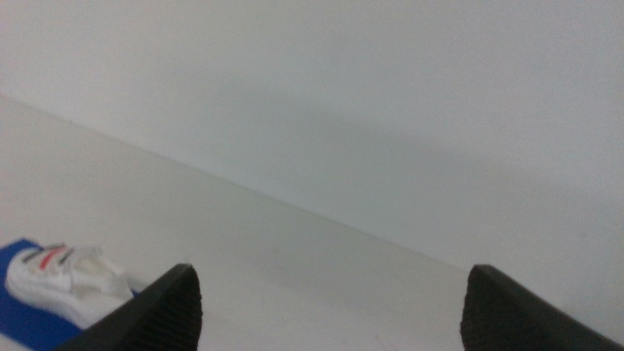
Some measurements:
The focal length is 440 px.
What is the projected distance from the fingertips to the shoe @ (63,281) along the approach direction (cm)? Roughly 19.3 cm
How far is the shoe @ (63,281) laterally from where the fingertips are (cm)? Left: 20.0 cm
